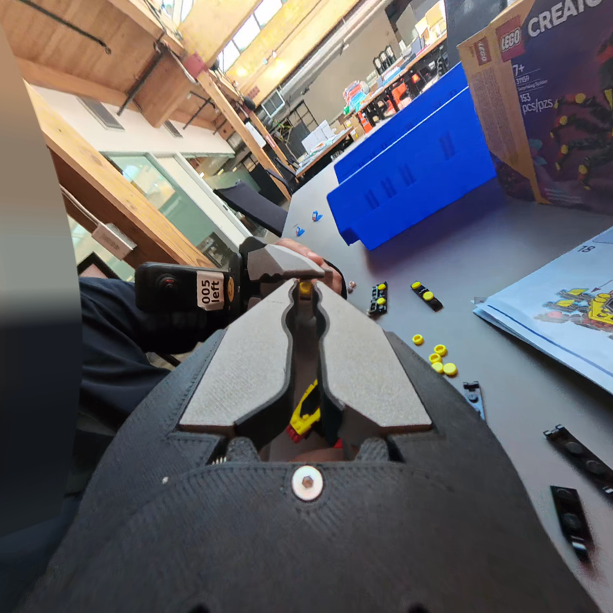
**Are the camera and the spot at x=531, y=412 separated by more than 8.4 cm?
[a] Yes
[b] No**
a

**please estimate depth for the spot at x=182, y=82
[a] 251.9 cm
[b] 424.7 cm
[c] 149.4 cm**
b

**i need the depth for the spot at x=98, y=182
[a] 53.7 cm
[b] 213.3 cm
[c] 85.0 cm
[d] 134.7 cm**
c

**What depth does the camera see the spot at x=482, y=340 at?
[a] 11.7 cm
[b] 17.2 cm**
b

